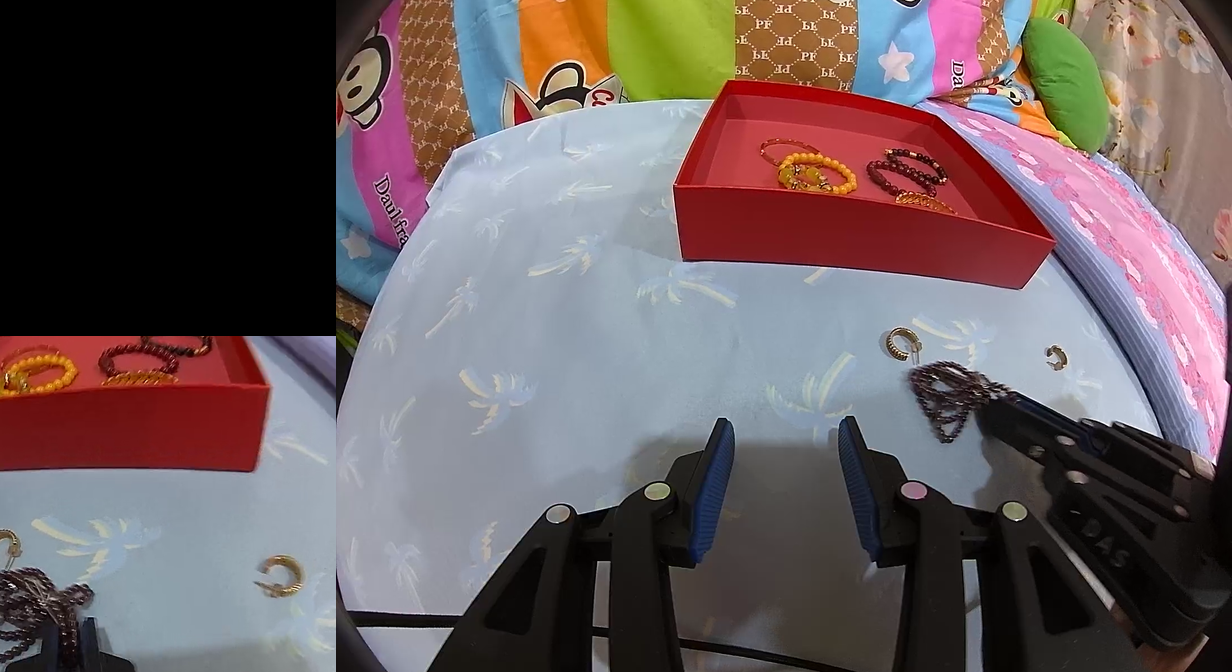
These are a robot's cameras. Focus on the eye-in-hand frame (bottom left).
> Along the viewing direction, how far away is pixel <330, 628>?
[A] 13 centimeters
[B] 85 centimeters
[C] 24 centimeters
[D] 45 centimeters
A
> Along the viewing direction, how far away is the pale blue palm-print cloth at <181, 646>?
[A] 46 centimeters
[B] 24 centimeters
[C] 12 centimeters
C
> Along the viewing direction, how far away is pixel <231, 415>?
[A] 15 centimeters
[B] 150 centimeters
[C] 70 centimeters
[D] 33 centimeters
A
